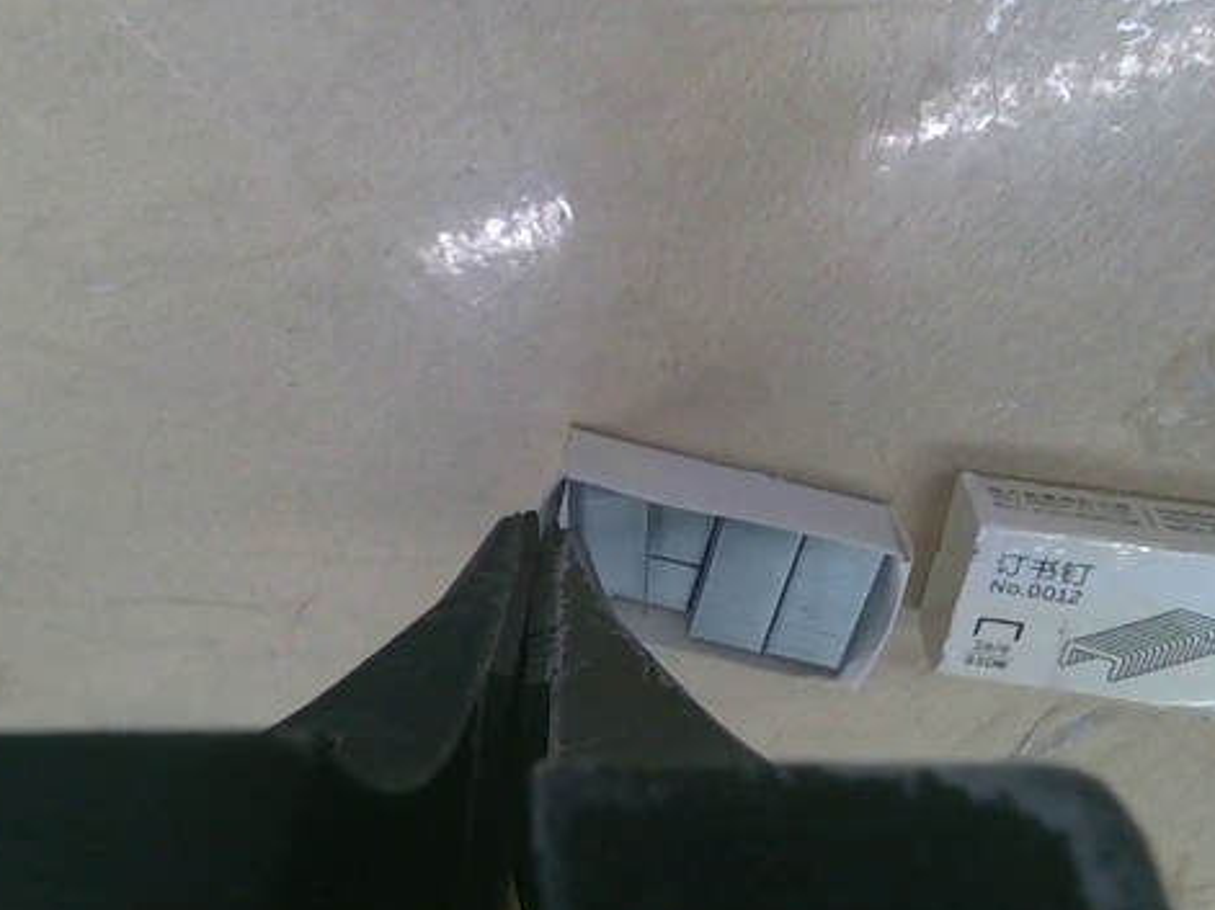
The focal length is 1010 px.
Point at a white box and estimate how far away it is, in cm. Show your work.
Location: (1082, 591)
Edge pixels: (1131, 700), (1159, 501)
Span in the image = sqrt((1159 - 1131)^2 + (700 - 501)^2) = 201 px
Physical span ≈ 3.1 cm
Distance = focal length * physical span / span in the image = 1010 * 3.1 / 201 = 15.6 cm
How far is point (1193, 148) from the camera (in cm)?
12.9
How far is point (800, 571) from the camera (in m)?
0.156
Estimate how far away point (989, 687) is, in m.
0.179
